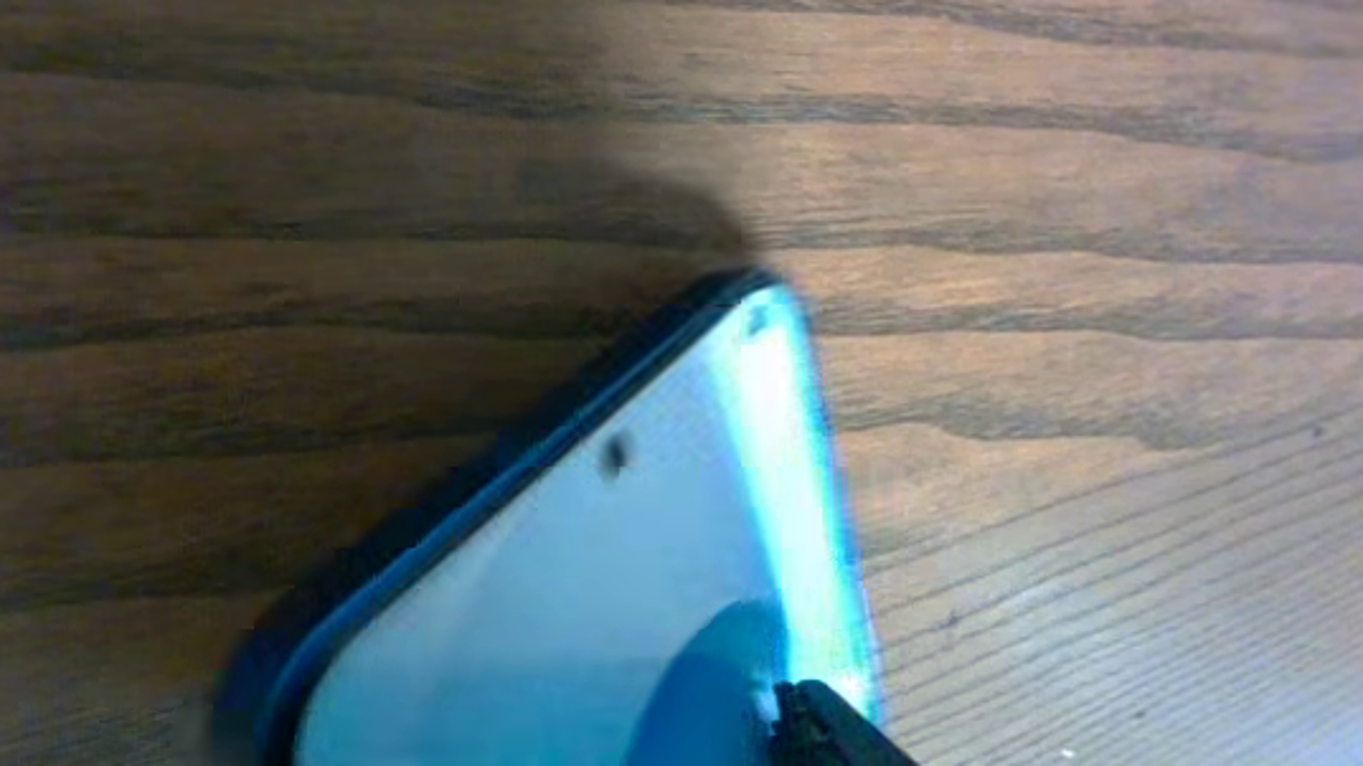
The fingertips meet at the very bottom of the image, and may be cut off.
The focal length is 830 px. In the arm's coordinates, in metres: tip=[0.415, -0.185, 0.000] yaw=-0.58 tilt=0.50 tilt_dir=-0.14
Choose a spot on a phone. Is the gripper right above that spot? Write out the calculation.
Phone: at (496, 701)
Going straight down, the gripper lands at: (577, 728)
Offset right in the picture ≈ -0.012 m
Offset up in the picture ≈ 0.010 m
Picture right, in the arm's axes = (cos(yaw), sin(yaw)) = (cos(-0.58), sin(-0.58)) = (0.836, -0.548)
Picture up, in the arm's axes = (-sin(yaw), cos(yaw)) = (0.548, 0.836)
Move = offset right × picture right + offset up × picture up = -0.012 × (0.836, -0.548) + 0.010 × (0.548, 0.836) = (-0.005, 0.015) m
Goal = tip + move = (0.415, -0.185) + (-0.005, 0.015) = (0.410, -0.170) m
Length of the move = √((-0.005)² + 0.015²) = 0.016 m
Lined up (within 0.02 m)? 0.016 < 0.02, so yes
